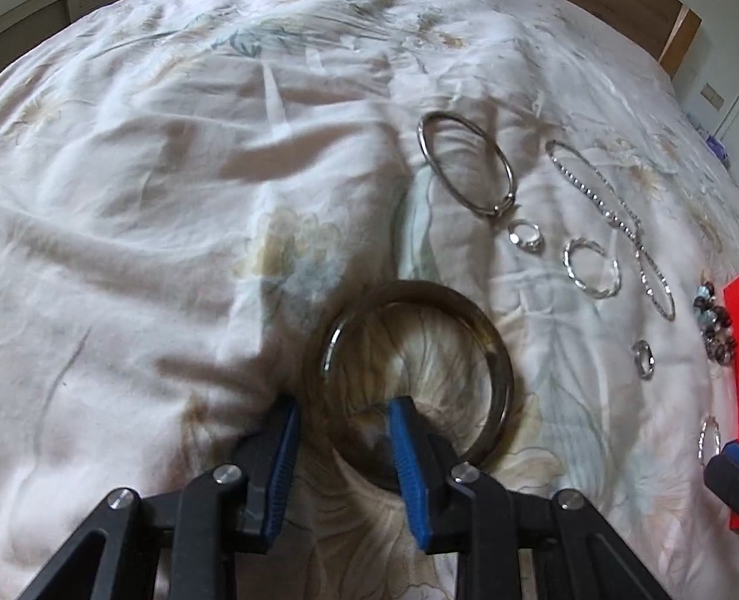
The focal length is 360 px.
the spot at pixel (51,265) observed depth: 4.0 inches
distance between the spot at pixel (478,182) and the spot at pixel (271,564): 7.3 inches
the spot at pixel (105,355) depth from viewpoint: 3.5 inches
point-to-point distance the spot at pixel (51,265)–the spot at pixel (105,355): 2.1 inches
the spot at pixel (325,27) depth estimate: 9.9 inches
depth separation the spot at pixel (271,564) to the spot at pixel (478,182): 4.1 inches
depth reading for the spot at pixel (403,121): 7.1 inches
